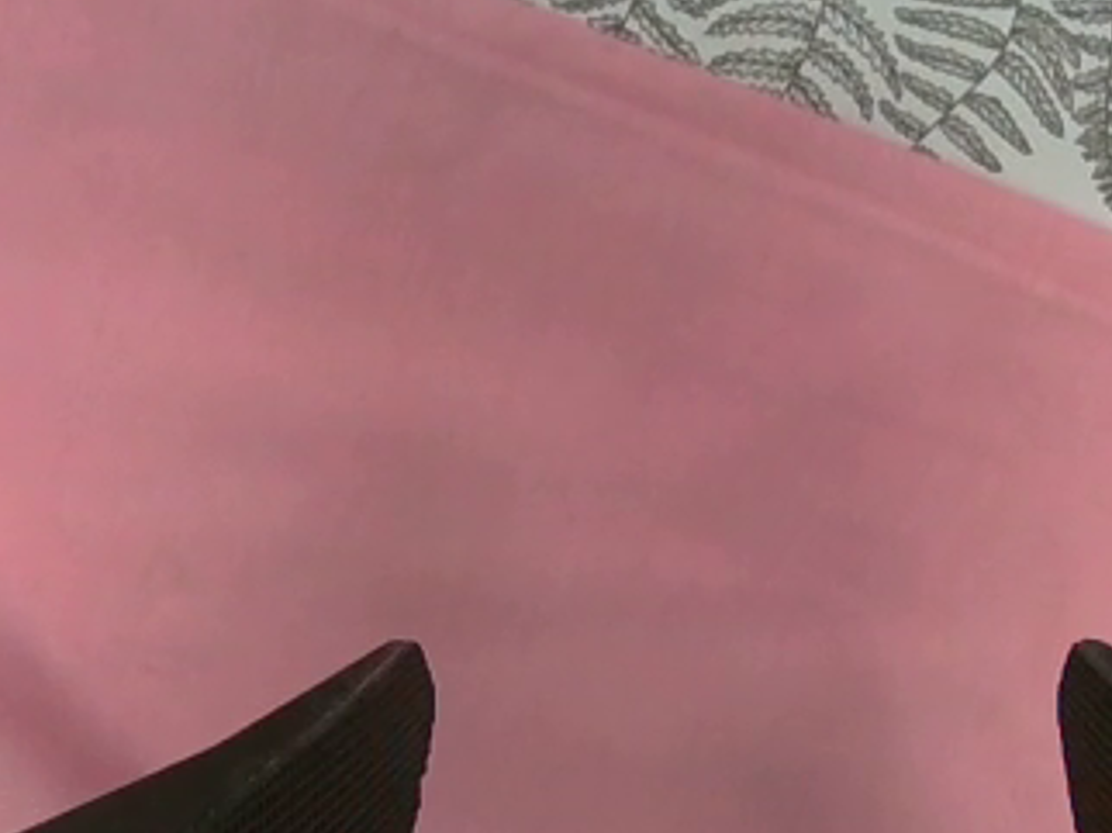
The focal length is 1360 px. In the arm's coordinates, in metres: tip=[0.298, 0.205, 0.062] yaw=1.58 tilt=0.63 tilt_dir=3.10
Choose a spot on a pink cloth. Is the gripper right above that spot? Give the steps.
Pink cloth: at (181, 302)
Going straight down, the gripper lands at: (734, 550)
Error right in the picture ≈ -0.076 m
Error up in the picture ≈ 0.036 m
Picture right, in the arm's axes = (cos(yaw), sin(yaw)) = (cos(1.58), sin(1.58)) = (-0.009, 1.000)
Picture up, in the arm's axes = (-sin(yaw), cos(yaw)) = (-1.000, -0.009)
Move = error right × picture right + error up × picture up = -0.076 × (-0.009, 1.000) + 0.036 × (-1.000, -0.009) = (-0.035, -0.076) m
Goal = tip + move = (0.298, 0.205) + (-0.035, -0.076) = (0.263, 0.129) m
Distance to move = √((-0.035)² + (-0.076)²) = 0.084 m
Lined up (within 0.02 m)? 0.084 ≥ 0.02, so no
